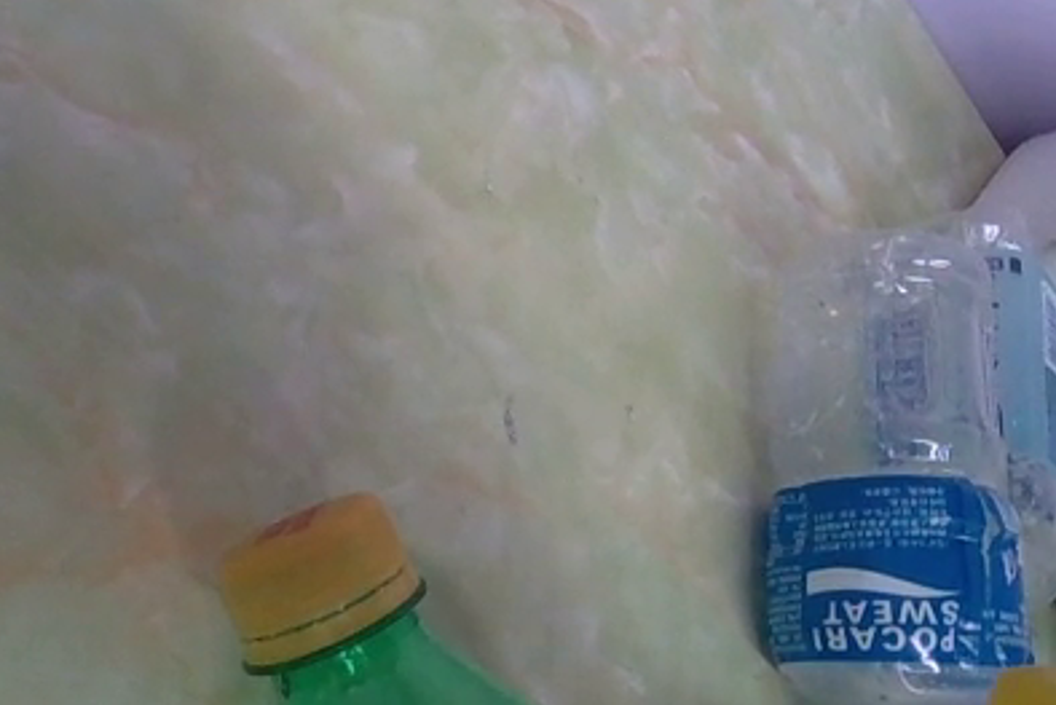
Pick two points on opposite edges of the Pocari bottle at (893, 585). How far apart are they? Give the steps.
Real span ≈ 6.3 cm
Edges: (766, 599), (1020, 573)
Apparent span = √((1020 - 766)² + (599 - 573)²) = 255 px
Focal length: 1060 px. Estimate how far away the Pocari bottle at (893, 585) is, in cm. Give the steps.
Distance from the camera = focal length × real span / apparent span = 1060 × 6.3 / 255 = 26.2 cm
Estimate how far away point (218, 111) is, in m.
0.222
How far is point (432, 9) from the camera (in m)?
0.273
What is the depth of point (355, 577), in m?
0.162
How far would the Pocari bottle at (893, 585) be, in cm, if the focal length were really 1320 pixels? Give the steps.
Distance from the camera = focal length × real span / apparent span = 1320 × 6.3 / 255 = 32.6 cm
